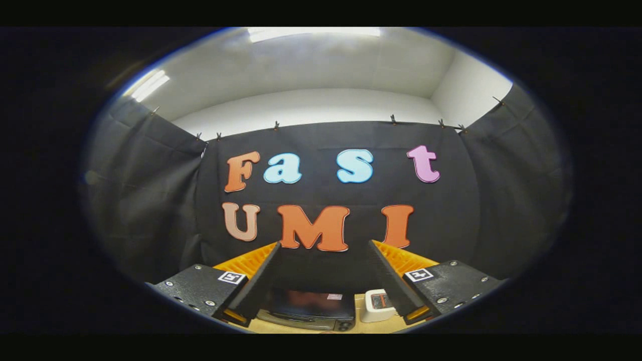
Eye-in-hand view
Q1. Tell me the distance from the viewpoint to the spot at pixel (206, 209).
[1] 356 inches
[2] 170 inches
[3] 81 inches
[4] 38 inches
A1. 4

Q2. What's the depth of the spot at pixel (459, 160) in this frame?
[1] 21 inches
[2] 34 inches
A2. 2

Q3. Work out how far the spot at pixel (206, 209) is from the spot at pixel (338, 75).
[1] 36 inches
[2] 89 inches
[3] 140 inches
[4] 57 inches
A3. 2

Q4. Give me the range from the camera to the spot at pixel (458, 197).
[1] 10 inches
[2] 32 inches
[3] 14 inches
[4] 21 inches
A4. 2

